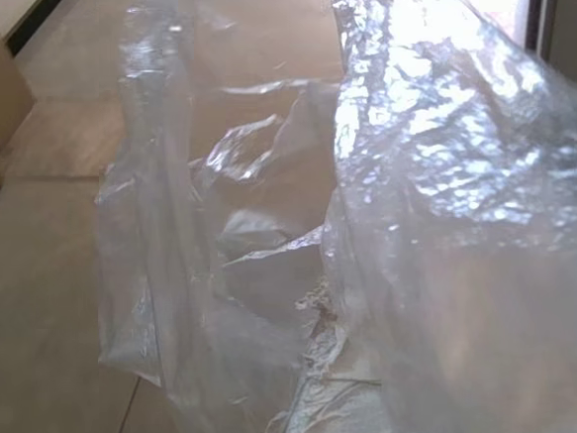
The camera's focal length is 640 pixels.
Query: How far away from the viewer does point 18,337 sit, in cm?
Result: 97.9 centimetres
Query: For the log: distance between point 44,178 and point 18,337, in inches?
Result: 14.5 inches
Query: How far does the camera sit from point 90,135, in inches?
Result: 52.2 inches
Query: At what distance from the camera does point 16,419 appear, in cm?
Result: 87.7 centimetres
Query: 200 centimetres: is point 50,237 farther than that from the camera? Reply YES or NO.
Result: NO
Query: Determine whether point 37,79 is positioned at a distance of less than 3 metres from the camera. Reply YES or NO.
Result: YES
